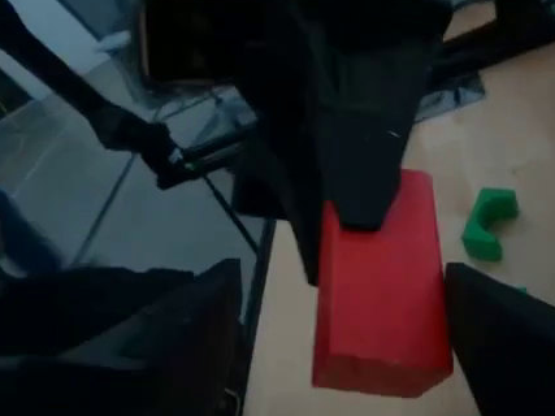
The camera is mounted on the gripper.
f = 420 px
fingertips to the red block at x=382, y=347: 2 cm
